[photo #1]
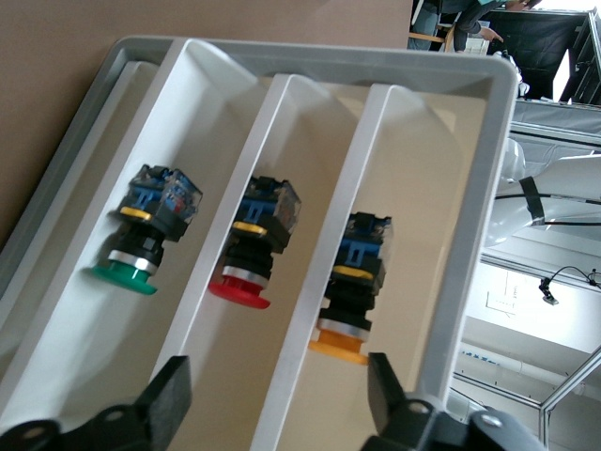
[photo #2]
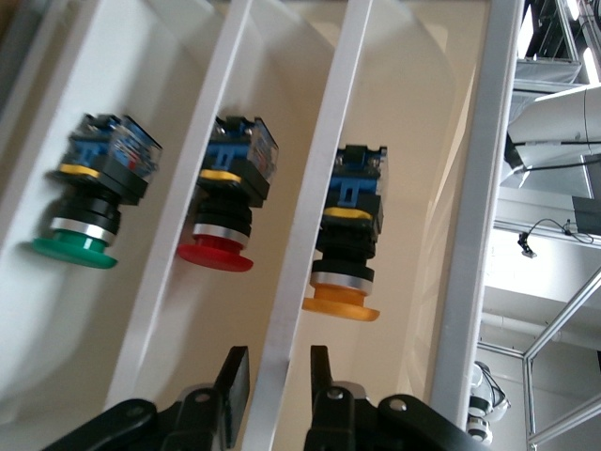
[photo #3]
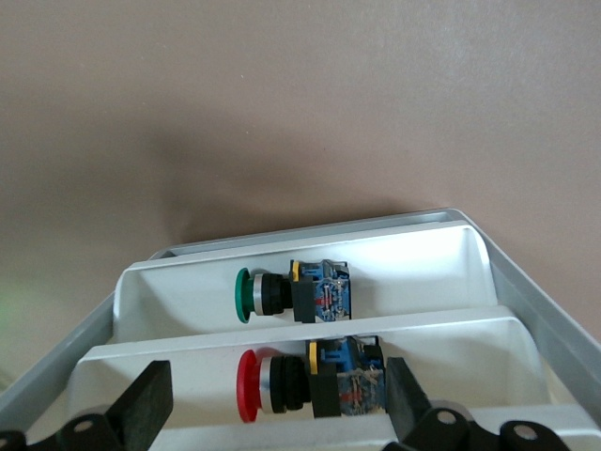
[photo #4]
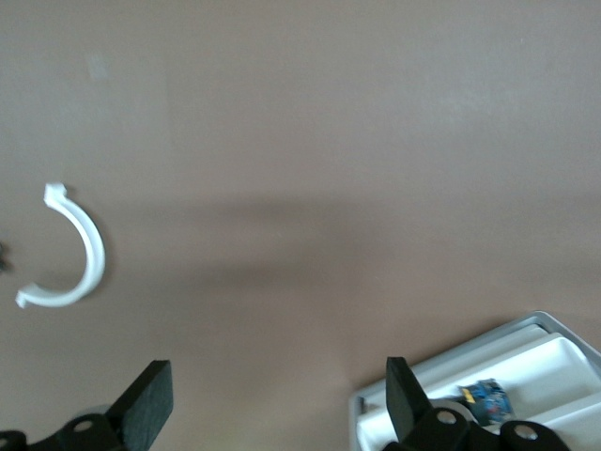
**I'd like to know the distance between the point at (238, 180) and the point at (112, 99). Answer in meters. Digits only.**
0.195

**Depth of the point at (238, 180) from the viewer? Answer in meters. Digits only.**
0.475

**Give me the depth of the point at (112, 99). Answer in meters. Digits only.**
0.469

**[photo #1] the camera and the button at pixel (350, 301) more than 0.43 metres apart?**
No

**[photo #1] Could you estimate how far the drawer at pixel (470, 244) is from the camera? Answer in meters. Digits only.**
0.163

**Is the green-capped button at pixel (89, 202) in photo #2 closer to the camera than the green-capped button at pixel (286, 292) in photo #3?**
Yes

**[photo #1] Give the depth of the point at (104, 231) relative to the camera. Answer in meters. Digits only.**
0.214

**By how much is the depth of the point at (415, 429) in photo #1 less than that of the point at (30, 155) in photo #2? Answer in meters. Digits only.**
0.074

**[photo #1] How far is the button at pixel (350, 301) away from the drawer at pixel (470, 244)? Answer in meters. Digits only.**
0.065

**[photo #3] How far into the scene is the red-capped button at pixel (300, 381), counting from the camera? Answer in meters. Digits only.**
0.183

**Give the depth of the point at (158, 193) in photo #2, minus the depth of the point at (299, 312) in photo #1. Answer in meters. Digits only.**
0.056

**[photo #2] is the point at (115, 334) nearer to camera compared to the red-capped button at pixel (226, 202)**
No

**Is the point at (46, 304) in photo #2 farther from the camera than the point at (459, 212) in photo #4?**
No

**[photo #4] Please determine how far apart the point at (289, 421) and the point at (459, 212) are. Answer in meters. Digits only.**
0.394

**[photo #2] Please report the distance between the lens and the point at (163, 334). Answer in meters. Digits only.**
0.178

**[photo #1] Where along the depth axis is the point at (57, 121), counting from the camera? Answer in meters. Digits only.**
0.263

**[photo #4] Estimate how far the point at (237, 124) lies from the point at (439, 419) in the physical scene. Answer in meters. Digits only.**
0.420

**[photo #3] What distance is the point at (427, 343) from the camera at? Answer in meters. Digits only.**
0.190

